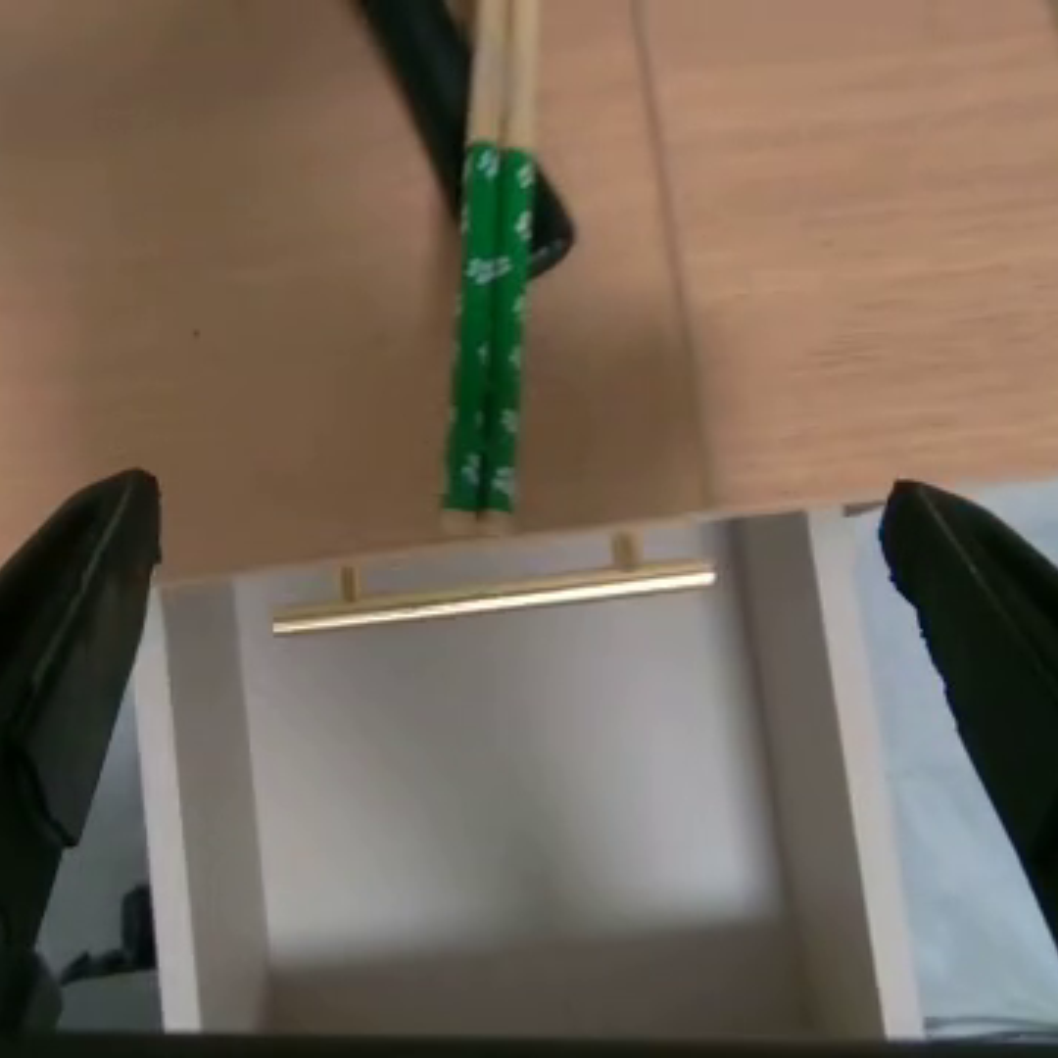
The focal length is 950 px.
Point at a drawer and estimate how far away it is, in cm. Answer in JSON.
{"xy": [524, 821], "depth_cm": 61.0}
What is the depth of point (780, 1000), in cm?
59.1
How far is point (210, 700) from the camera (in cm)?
53.1
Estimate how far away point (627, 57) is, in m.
0.215
